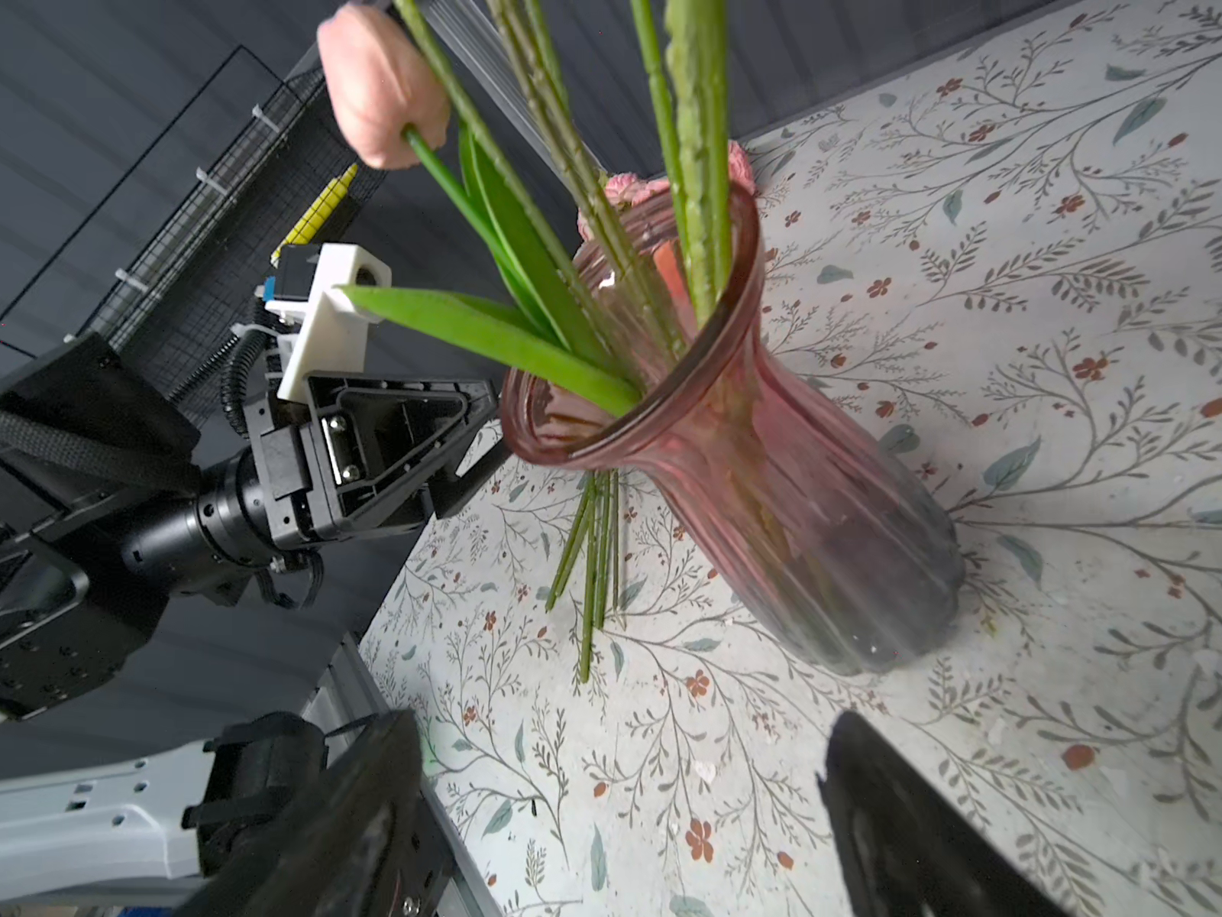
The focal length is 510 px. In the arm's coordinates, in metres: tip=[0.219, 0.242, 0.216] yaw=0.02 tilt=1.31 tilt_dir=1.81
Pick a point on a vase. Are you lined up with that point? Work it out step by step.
Vase: pixel (829, 542)
Going straight down, the gripper lands at: (934, 862)
Offset right in the image ≈ 0.025 m, ignoring height (the point only appears left of the landing spot because of the viewpoint)
Offset up in the image ≈ 0.078 m
Image right, in the arm's axes = (cos(yaw), sin(yaw)) = (cos(0.02), sin(0.02)) = (1.000, 0.020)
Image up, in the arm's axes = (-sin(yaw), cos(yaw)) = (-0.020, 1.000)
Move = offset right · image right + offset up · image up = 0.025 · (1.000, 0.020) + 0.078 · (-0.020, 1.000) = (0.023, 0.079) m
New position = tip + move = (0.219, 0.242) + (0.023, 0.079) = (0.242, 0.321) m
Distance to move = √(0.023² + 0.079²) = 0.082 m
Lined up (within 0.02 m)? 0.082 ≥ 0.02, so no
